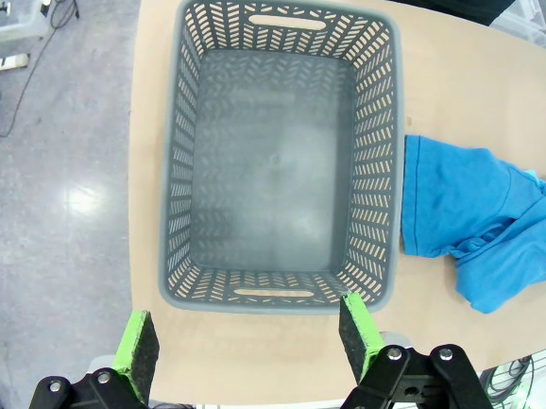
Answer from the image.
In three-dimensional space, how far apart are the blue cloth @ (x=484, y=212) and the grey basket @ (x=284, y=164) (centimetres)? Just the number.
28.3
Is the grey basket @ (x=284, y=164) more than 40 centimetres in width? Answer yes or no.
no
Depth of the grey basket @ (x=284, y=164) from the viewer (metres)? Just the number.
0.420
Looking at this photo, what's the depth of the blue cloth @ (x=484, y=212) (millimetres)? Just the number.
391
